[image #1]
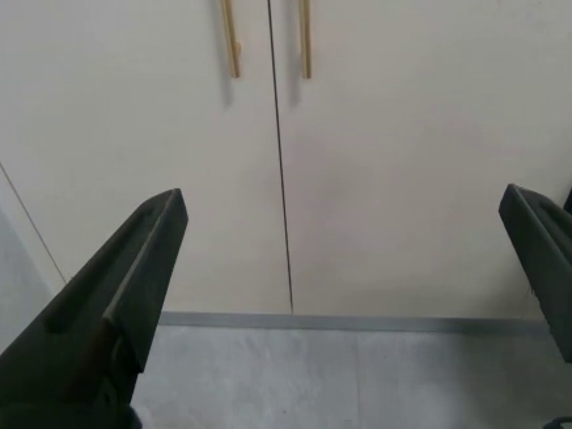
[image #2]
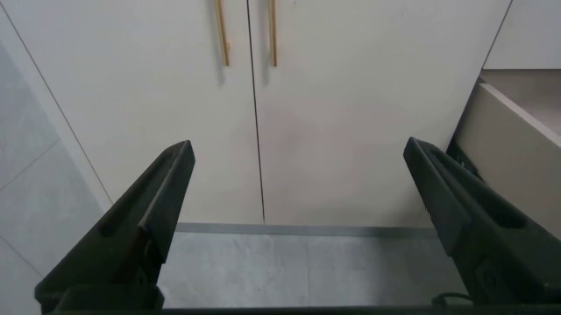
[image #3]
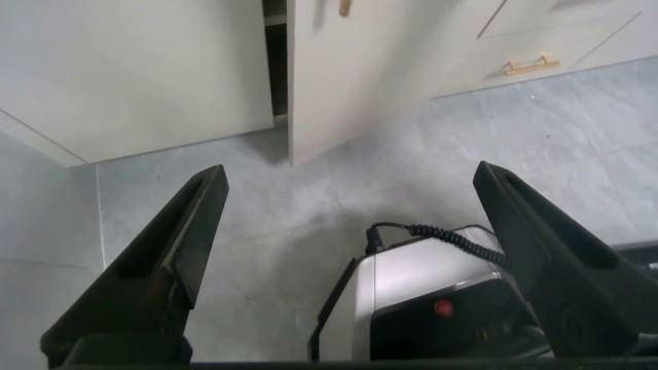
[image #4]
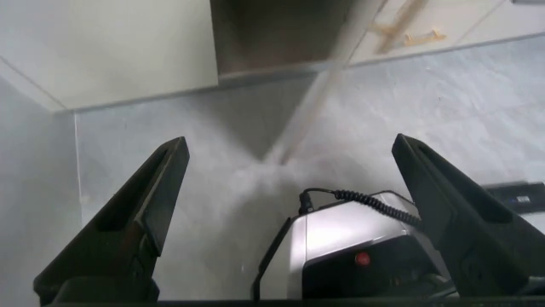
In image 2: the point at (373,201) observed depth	671 millimeters
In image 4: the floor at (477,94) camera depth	989 millimeters
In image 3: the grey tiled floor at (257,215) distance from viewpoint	780 millimeters
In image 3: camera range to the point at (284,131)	832 millimeters
